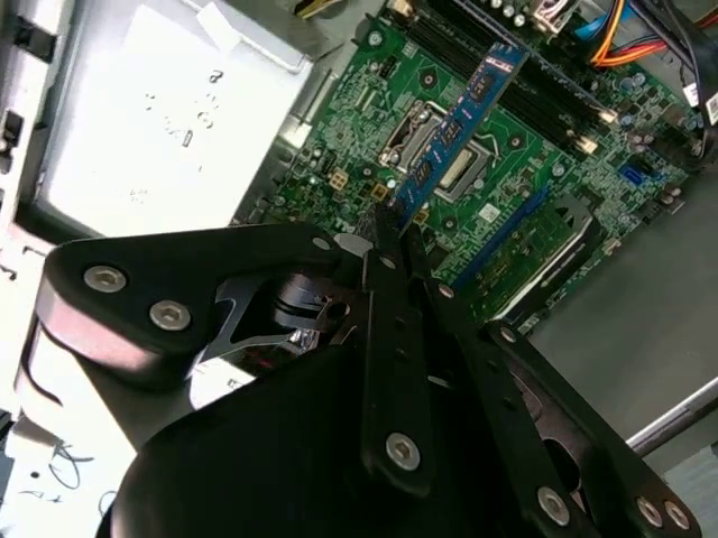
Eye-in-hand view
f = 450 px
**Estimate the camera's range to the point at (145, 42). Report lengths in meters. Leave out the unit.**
0.160

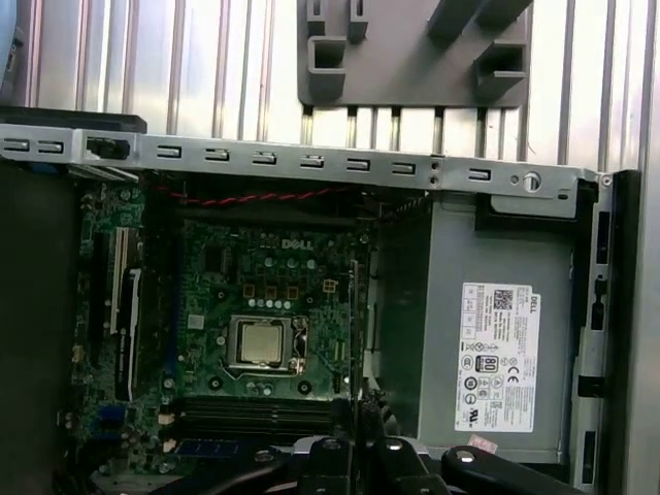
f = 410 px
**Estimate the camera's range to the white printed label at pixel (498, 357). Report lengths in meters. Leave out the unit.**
0.214

